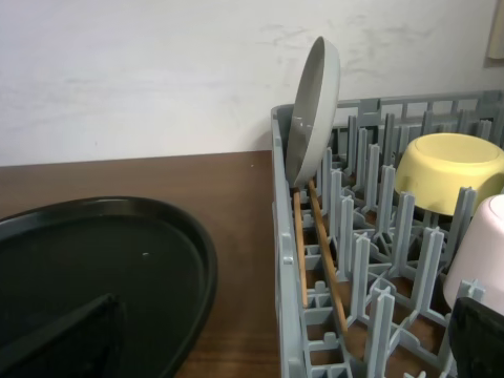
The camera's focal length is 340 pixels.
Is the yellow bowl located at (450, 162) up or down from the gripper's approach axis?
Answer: down
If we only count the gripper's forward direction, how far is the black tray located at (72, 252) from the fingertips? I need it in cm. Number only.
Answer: 25.5
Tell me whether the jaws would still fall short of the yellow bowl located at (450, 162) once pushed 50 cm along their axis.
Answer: No
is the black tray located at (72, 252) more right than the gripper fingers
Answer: No
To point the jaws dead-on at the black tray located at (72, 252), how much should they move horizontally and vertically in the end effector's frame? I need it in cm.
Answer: left: 25.1, down: 16.2
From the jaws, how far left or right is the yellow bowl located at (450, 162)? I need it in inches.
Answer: right: 6.2
